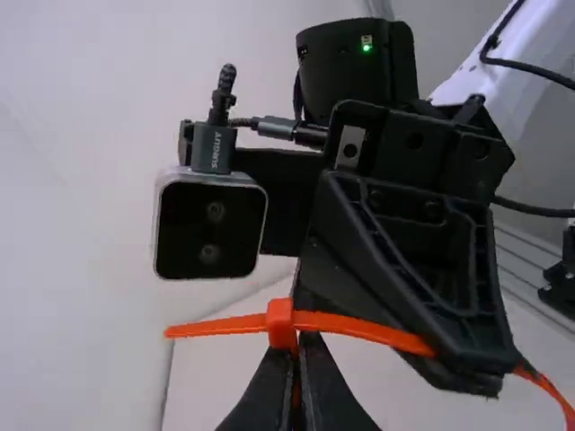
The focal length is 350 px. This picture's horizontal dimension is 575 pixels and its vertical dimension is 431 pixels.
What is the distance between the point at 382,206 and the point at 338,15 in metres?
0.781

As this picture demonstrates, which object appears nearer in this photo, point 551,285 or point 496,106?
point 496,106

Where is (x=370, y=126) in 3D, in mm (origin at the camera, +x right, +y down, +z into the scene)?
(31, -39, 146)

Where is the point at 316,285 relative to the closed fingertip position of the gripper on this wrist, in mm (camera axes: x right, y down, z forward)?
(7, -9, 36)

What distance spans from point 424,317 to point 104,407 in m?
0.667

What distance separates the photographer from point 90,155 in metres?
0.755

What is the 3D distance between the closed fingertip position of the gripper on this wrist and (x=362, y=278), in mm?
27

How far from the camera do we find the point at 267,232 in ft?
0.534

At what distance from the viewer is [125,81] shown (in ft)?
2.373

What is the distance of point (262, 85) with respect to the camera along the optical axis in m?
0.786

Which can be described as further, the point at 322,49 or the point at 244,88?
the point at 244,88

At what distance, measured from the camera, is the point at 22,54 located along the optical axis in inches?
26.36

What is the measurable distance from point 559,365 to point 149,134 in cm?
83.3

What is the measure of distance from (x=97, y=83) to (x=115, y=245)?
14.28 inches

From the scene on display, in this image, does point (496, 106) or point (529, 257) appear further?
point (529, 257)

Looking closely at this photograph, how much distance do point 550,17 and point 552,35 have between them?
1.3cm

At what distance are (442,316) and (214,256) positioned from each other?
3.61 inches

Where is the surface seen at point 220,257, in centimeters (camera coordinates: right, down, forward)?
(-3.1, 1.6, 14.4)

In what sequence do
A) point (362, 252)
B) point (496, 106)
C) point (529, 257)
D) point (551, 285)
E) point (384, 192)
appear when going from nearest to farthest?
point (362, 252) < point (384, 192) < point (496, 106) < point (551, 285) < point (529, 257)

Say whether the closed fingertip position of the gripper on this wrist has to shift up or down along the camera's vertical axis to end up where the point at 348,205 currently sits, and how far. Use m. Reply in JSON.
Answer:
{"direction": "up", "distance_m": 0.039}

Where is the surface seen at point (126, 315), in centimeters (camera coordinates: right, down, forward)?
(-37.5, 21.5, 77.2)

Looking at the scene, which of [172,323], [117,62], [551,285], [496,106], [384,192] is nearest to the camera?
[384,192]

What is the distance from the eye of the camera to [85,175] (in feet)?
2.510

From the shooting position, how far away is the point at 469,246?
0.357 feet

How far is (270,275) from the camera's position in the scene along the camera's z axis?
948mm

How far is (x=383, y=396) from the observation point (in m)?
0.534

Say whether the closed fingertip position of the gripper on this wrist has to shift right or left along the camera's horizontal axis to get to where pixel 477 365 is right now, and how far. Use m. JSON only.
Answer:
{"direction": "right", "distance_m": 0.036}
